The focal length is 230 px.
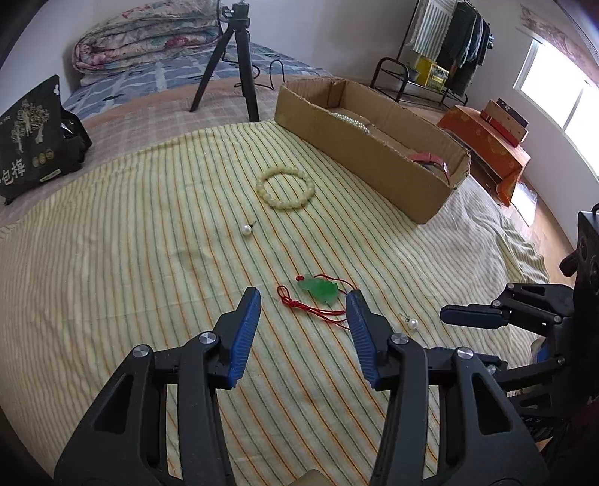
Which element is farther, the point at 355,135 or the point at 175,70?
the point at 175,70

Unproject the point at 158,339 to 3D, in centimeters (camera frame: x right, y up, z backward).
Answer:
(-9.8, -7.1, -12.5)

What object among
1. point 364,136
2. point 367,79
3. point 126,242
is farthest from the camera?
point 367,79

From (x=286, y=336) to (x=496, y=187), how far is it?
1741mm

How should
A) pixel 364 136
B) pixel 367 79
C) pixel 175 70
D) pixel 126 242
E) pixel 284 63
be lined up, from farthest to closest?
pixel 367 79 > pixel 284 63 > pixel 175 70 > pixel 364 136 > pixel 126 242

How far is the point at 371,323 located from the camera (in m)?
0.086

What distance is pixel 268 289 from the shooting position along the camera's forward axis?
165 mm

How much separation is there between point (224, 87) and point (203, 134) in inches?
8.90

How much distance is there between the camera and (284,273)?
6.91 inches

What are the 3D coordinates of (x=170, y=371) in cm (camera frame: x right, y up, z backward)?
(-4.5, -4.7, -6.0)

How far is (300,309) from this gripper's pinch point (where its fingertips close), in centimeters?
3.6

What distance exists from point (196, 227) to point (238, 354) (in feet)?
0.450

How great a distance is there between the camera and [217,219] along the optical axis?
19.1 centimetres

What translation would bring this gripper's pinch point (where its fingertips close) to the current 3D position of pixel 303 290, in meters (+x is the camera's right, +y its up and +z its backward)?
(0.002, -0.006, -0.040)

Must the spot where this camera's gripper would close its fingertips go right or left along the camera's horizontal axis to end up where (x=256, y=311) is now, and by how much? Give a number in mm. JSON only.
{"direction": "left", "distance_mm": 22}

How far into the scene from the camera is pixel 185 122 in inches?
11.46

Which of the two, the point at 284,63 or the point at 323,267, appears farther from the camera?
the point at 284,63

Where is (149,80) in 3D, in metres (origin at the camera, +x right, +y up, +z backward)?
(-0.451, 0.461, -0.455)

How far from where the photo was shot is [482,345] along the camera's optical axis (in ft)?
0.528

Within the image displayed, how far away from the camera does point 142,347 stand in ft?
0.205

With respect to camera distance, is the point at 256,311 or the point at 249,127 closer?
the point at 256,311

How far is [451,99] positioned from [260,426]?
11.498 feet

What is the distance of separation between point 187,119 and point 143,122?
0.082 m

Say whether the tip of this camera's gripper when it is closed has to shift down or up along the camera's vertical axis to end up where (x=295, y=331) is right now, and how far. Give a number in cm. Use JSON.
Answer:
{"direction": "down", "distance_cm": 3.2}

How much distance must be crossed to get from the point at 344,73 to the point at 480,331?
2.213 m

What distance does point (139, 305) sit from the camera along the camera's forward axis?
0.442 feet

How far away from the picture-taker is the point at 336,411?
12.0cm
